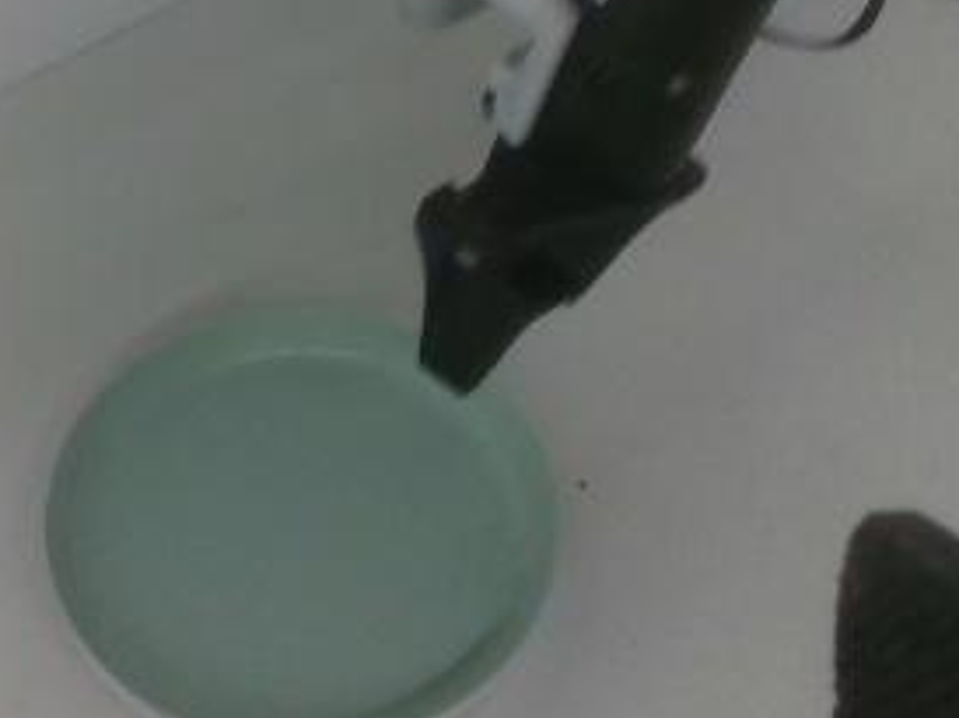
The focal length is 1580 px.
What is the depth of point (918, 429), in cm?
63.8
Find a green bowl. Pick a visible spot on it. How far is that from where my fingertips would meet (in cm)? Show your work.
Where the fingertips would meet: at (352, 652), depth ~ 11.9 cm
Green bowl: at (295, 527), depth ~ 61.6 cm
Forward = object depth - fingertip depth = 61.6 - 11.9 = 49.7 cm
Right of the fingertips ~ -0.5 cm
Down from the fingertips ~ 8.1 cm
Total distance = sqrt(forward**2 + right**2 + down**2) = sqrt(49.7**2 + (-0.5)**2 + 8.1**2) = 50.4 cm
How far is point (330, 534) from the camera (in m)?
0.613
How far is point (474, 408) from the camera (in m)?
0.645
